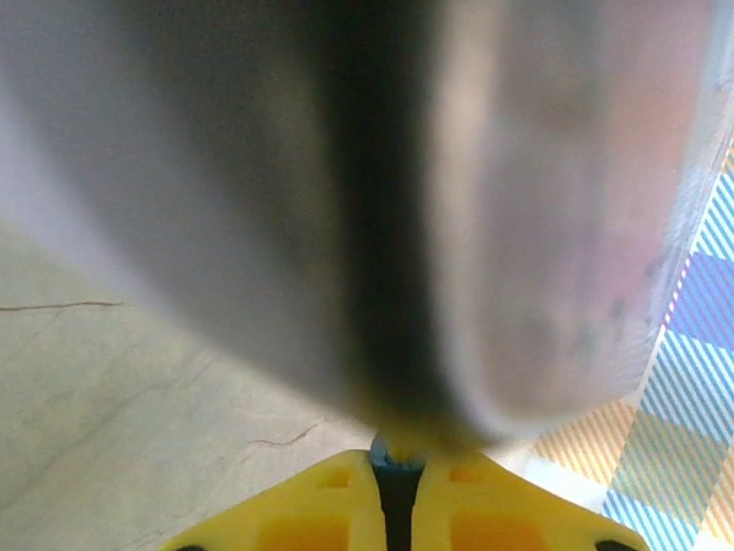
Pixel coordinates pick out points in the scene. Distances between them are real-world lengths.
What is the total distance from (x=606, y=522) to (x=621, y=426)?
589 mm

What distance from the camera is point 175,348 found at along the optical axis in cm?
10.8

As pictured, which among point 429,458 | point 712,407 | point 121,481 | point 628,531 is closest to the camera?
point 628,531

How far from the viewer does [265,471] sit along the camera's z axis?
14.9 centimetres

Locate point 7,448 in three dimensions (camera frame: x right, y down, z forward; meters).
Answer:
(-0.053, 0.025, 0.086)

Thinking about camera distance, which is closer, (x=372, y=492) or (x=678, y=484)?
(x=372, y=492)

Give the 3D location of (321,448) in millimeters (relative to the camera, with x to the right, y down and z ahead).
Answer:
(-13, 52, 172)

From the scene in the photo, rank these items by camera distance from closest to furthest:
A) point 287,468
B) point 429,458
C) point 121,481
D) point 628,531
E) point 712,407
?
point 628,531 → point 429,458 → point 121,481 → point 287,468 → point 712,407

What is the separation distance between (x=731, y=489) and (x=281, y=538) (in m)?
0.616

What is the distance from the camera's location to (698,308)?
57.5 cm

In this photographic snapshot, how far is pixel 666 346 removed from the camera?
22.95 inches

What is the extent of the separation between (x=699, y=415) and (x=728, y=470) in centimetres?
5.6

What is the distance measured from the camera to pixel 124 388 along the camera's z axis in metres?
0.101

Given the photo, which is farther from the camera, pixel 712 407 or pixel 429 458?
pixel 712 407

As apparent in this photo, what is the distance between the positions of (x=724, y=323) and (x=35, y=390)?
2.068 feet

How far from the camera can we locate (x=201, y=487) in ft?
0.422

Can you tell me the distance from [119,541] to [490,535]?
7.8cm

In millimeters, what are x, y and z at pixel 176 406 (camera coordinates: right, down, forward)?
(-37, 25, 113)

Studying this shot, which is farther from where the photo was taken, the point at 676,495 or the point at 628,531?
the point at 676,495

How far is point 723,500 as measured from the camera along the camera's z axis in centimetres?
53.8

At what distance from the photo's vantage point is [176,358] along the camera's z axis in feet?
0.357

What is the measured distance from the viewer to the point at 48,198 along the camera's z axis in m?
0.079
